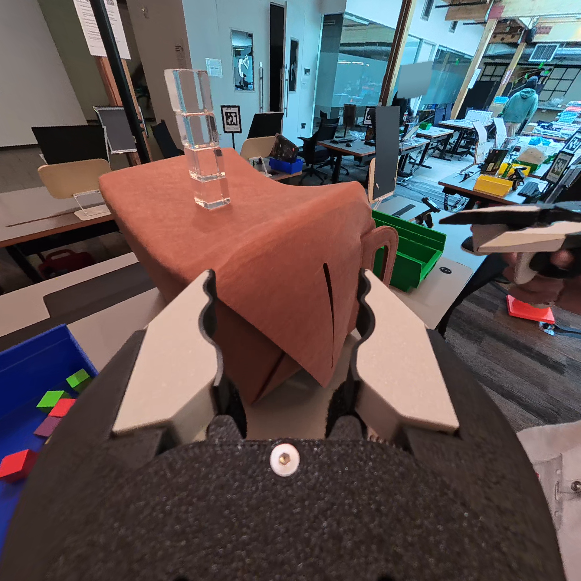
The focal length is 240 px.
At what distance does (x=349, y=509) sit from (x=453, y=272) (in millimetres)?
856

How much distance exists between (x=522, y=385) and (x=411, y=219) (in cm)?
134.4

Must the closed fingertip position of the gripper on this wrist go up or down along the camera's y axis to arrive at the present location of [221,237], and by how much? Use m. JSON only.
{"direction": "up", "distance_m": 0.043}

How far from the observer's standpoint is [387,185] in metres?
1.480

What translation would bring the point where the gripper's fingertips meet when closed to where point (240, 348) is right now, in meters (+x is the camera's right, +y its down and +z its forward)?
(-0.063, 0.088, 0.155)

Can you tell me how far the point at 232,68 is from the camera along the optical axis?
4.351 metres

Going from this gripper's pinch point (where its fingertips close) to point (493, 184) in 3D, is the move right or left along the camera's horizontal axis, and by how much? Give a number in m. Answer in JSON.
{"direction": "right", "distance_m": 1.965}

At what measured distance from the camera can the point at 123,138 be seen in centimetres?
200.8

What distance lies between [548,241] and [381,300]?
0.231 m

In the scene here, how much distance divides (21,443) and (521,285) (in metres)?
0.701

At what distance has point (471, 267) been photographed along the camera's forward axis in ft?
4.094

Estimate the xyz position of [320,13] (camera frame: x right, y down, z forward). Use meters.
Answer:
(0.604, -5.556, 4.889)

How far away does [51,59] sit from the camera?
445.5 cm

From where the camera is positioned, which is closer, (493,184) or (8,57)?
(493,184)

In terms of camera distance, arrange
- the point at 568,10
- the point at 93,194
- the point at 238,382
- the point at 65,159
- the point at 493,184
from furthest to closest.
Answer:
the point at 568,10 > the point at 493,184 > the point at 93,194 > the point at 65,159 > the point at 238,382

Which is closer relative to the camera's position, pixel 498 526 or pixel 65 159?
pixel 498 526

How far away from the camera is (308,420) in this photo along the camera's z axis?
15.69 inches

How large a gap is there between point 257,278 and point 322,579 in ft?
0.677

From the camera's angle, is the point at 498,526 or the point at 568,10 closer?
the point at 498,526

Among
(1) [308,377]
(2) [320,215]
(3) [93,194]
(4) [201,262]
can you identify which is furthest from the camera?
(3) [93,194]

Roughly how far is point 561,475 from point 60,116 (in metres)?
7.679

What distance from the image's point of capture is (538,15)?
4.436 meters

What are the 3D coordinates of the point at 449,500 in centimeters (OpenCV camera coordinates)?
(2.9, 3.8, 4.4)

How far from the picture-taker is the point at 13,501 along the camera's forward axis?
0.303 metres

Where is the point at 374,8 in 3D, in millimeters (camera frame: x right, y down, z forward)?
(1628, -5458, 4725)

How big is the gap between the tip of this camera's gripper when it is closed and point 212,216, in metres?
0.212

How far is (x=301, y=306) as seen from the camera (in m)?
0.272
